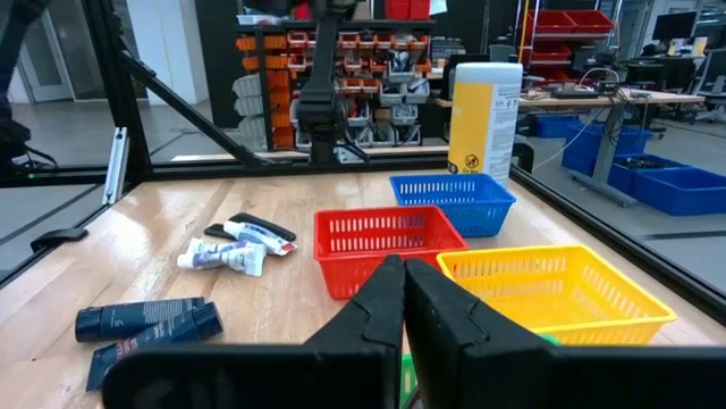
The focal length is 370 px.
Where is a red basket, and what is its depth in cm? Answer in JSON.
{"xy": [361, 234], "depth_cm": 46.8}
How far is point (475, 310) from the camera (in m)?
0.07
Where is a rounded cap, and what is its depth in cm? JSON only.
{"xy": [89, 314], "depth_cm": 33.3}
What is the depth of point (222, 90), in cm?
348.8
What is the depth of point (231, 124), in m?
3.59
